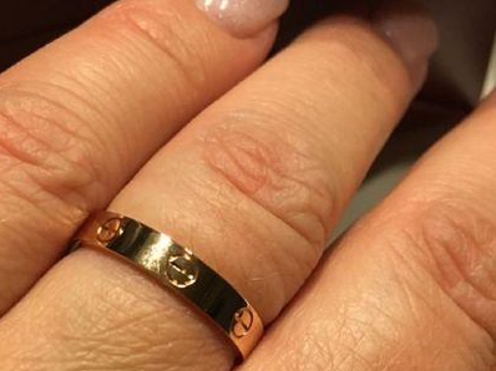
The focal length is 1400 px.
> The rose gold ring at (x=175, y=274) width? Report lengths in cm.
0.4 centimetres
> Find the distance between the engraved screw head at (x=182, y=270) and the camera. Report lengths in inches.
5.0 inches
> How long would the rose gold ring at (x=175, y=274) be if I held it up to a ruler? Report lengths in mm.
19 millimetres
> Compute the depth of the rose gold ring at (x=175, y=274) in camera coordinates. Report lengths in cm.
12.6 centimetres
